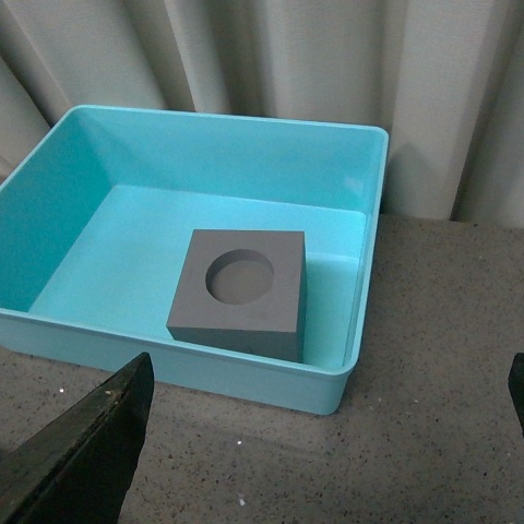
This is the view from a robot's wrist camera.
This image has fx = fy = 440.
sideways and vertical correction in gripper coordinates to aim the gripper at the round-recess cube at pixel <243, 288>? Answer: 4cm to the left and 10cm down.
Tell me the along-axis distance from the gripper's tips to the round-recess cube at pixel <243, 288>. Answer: 19cm.
